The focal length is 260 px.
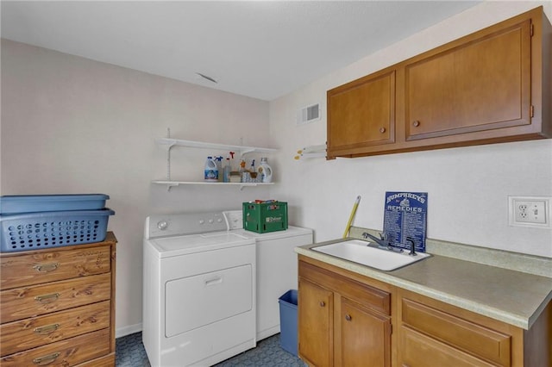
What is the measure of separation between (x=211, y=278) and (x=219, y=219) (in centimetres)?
70

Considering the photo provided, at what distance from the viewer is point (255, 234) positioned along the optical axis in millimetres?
2418

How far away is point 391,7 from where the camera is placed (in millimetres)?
1567

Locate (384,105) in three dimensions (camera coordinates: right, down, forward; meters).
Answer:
(0.71, -0.51, 1.71)

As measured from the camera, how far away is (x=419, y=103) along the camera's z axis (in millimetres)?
1520

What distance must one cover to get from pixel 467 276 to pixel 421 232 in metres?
0.49

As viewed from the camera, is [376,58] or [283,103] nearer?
[376,58]

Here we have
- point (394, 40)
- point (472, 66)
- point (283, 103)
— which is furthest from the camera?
point (283, 103)

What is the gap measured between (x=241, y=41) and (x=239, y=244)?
5.13 ft

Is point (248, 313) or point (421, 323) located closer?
point (421, 323)

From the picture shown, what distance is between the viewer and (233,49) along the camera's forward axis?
6.67 ft

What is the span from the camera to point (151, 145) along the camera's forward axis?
2.49 meters

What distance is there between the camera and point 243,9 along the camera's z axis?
157cm

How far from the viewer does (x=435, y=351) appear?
113 cm

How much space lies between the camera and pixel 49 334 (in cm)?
167

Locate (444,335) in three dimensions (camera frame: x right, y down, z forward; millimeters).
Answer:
(717, 647, 1107)

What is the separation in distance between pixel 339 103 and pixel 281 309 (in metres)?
1.78

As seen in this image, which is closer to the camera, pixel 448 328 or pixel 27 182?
pixel 448 328

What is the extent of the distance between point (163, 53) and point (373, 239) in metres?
2.17

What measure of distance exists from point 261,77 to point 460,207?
6.52 feet

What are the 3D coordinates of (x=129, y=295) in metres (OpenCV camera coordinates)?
(-1.32, 1.01, 2.35)

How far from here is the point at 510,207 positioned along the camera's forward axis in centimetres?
142

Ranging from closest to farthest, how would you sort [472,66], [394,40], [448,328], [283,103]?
[448,328] < [472,66] < [394,40] < [283,103]
